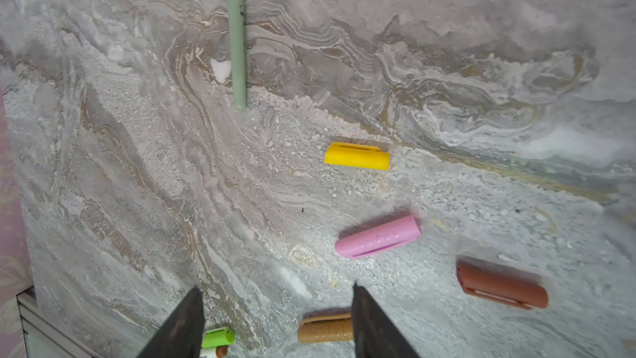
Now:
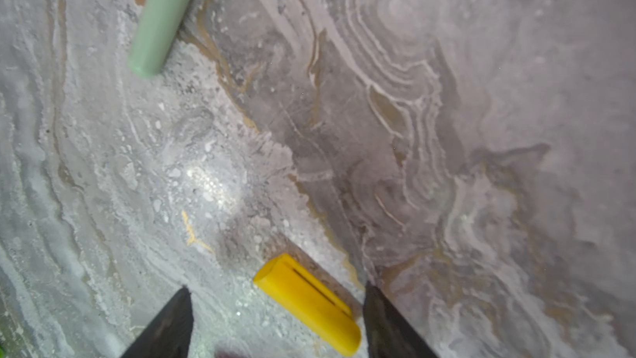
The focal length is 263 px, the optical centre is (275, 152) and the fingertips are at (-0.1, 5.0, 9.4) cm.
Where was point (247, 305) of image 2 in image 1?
[335, 189]
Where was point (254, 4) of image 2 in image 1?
[266, 55]
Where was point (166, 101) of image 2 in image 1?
[253, 115]
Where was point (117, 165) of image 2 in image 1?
[246, 159]
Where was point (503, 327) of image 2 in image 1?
[454, 99]
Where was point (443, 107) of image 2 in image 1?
[350, 34]
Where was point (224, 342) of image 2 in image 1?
[338, 223]
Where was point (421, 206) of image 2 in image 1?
[372, 75]
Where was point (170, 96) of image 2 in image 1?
[254, 112]
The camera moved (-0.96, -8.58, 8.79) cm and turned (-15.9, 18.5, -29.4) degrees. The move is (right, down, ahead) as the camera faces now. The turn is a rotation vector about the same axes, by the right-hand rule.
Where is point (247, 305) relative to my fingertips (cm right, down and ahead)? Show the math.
In image 1: (335, 189)
Lens distortion: small
Without the rotation = (335, 189) rotated by (15.9, -18.5, 29.4) degrees = (245, 121)
Shift in y = 121 - 305 = -184 px
Pixels from centre = 121 - 152 = -31 px
Depth = (focal length × move down - pixels from centre × move ahead) / shift = (263 × (-8.58) - (-31) × 8.79) / (-184) = (-2256.54 - (-272.49)) / (-184) = -1984.05 / (-184) = 10.8 cm
Right of the camera ≈ -1.2 cm
Down from the camera ≈ 5.9 cm
Offset = (right, down, depth) - fingertips = (-1.2, 5.9, 10.8) - (-0.1, 5.0, 9.4) = (-1.1, 0.9, 1.4) cm
Between the fingers? maybe
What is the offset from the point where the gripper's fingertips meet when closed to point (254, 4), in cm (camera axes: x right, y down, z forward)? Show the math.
In image 1: (266, 55)
Lens distortion: small, but non-square pixels can throw off triangulation
Depth by eye ≈ 7.9 cm
Right of the camera ≈ -0.6 cm
Down from the camera ≈ -4.2 cm
Offset = (right, down, depth) - fingertips = (-0.6, -4.2, 7.9) - (-0.1, 5.0, 9.4) = (-0.5, -9.2, -1.5) cm
Between the fingers? no
